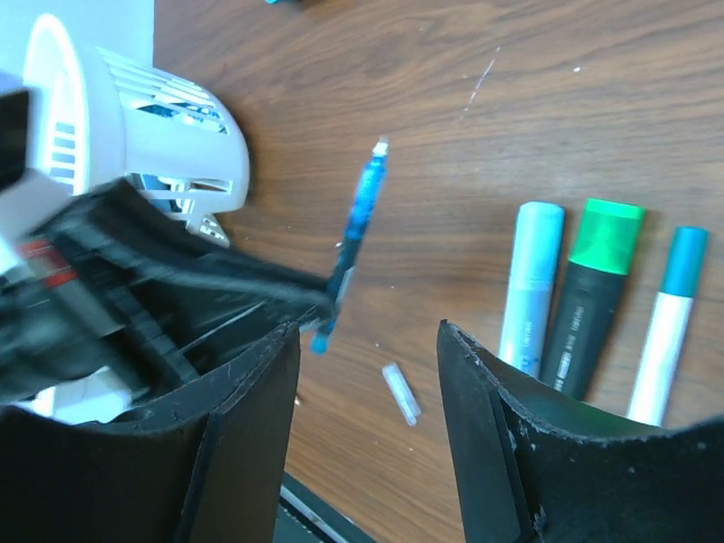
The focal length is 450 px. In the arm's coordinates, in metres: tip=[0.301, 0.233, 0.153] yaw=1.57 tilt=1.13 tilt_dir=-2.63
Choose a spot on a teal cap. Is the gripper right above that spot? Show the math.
Teal cap: at (687, 249)
Spot straight below the gripper: (539, 316)
Error right in the picture ≈ 0.065 m
Error up in the picture ≈ 0.032 m
Picture right, in the arm's axes = (cos(yaw), sin(yaw)) = (cos(1.57), sin(1.57)) = (0.001, 1.000)
Picture up, in the arm's axes = (-sin(yaw), cos(yaw)) = (-1.000, 0.001)
Move = error right × picture right + error up × picture up = 0.065 × (0.001, 1.000) + 0.032 × (-1.000, 0.001) = (-0.032, 0.065) m
Goal = tip + move = (0.301, 0.233) + (-0.032, 0.065) = (0.269, 0.298) m
Length of the move = √((-0.032)² + 0.065²) = 0.072 m
Lined up (within 0.02 m)? 0.072 ≥ 0.02, so no
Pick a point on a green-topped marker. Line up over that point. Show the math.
Green-topped marker: at (604, 248)
Spot straight below the gripper: (539, 316)
Error right in the picture ≈ 0.034 m
Error up in the picture ≈ 0.034 m
Picture right, in the arm's axes = (cos(yaw), sin(yaw)) = (cos(1.57), sin(1.57)) = (0.001, 1.000)
Picture up, in the arm's axes = (-sin(yaw), cos(yaw)) = (-1.000, 0.001)
Move = error right × picture right + error up × picture up = 0.034 × (0.001, 1.000) + 0.034 × (-1.000, 0.001) = (-0.034, 0.034) m
Goal = tip + move = (0.301, 0.233) + (-0.034, 0.034) = (0.267, 0.267) m
Length of the move = √((-0.034)² + 0.034²) = 0.048 m
Lined up before the move (within 0.02 m)? 0.048 ≥ 0.02, so no
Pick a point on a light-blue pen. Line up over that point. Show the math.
Light-blue pen: at (539, 225)
Spot straight below the gripper: (539, 316)
Error right in the picture ≈ 0.003 m
Error up in the picture ≈ 0.047 m
Picture right, in the arm's axes = (cos(yaw), sin(yaw)) = (cos(1.57), sin(1.57)) = (0.001, 1.000)
Picture up, in the arm's axes = (-sin(yaw), cos(yaw)) = (-1.000, 0.001)
Move = error right × picture right + error up × picture up = 0.003 × (0.001, 1.000) + 0.047 × (-1.000, 0.001) = (-0.047, 0.003) m
Goal = tip + move = (0.301, 0.233) + (-0.047, 0.003) = (0.254, 0.236) m
Length of the move = √((-0.047)² + 0.003²) = 0.047 m
Lined up before the move (within 0.02 m)? 0.047 ≥ 0.02, so no
